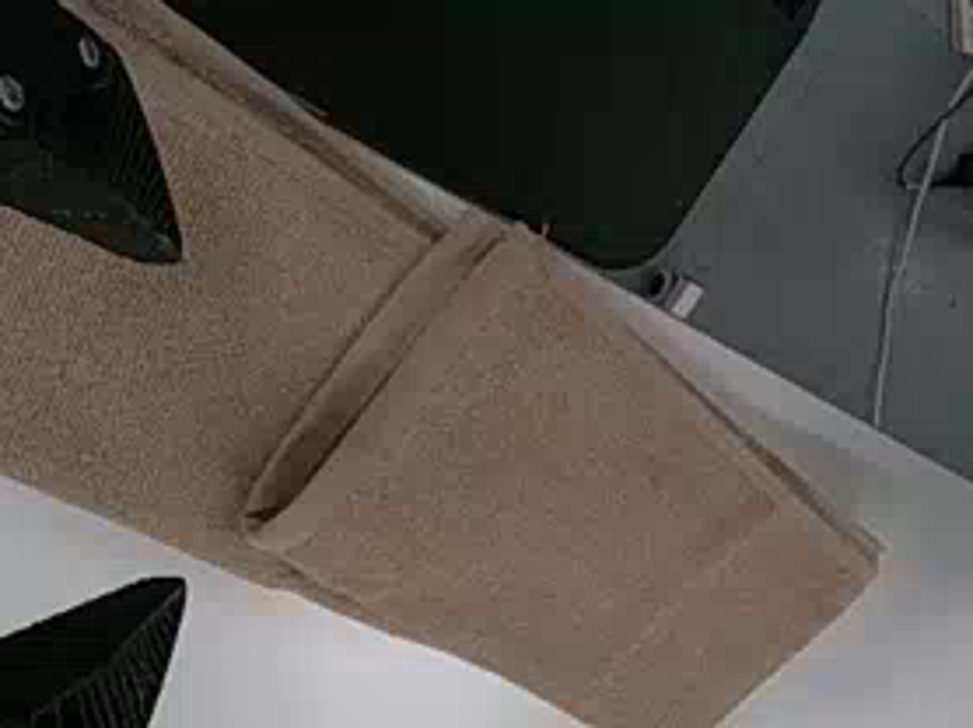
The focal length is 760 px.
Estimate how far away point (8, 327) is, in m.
0.247
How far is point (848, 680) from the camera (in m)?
0.493
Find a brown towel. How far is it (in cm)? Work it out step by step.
Position in the image: (351, 393)
Opposite edges: (271, 584), (427, 217)
Size in pixels = sqrt((427 - 271)**2 + (584 - 217)**2) = 399 px
Real size ~ 16.1 cm
Distance = focal length * real size / size in pixels = 760 * 16.1 / 399 = 30.7 cm
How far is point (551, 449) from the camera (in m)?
0.328
